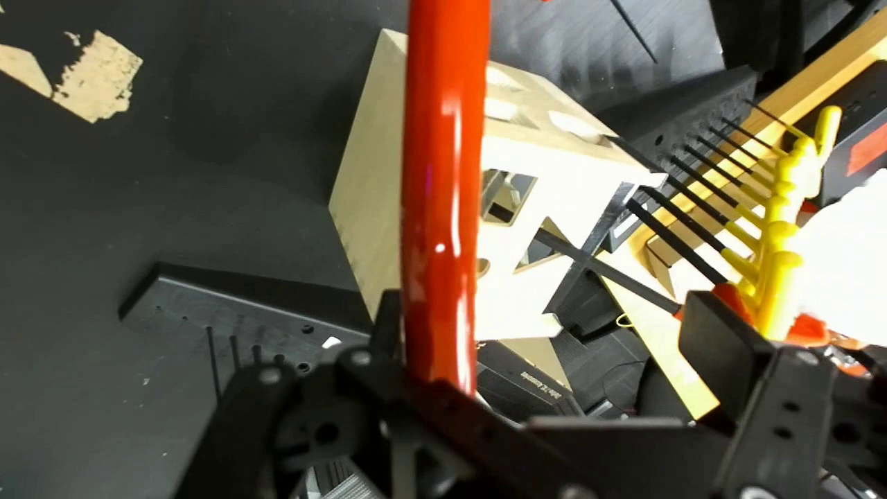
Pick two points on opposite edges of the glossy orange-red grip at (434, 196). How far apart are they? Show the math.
True span ≈ 1.7 cm
Edge pixels: (401, 195), (479, 198)
Span in pixels = √((479 - 401)² + (198 - 195)²) = 78 px
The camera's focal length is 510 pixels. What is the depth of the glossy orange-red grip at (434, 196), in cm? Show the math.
Depth = focal length · true span / span in pixels = 510 · 1.7 / 78 = 11.1 cm
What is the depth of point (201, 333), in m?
0.40
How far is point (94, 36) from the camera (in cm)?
26.7
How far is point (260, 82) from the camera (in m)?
0.31
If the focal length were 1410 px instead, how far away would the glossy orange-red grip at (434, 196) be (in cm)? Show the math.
Depth = focal length · true span / span in pixels = 1410 · 1.7 / 78 = 30.7 cm
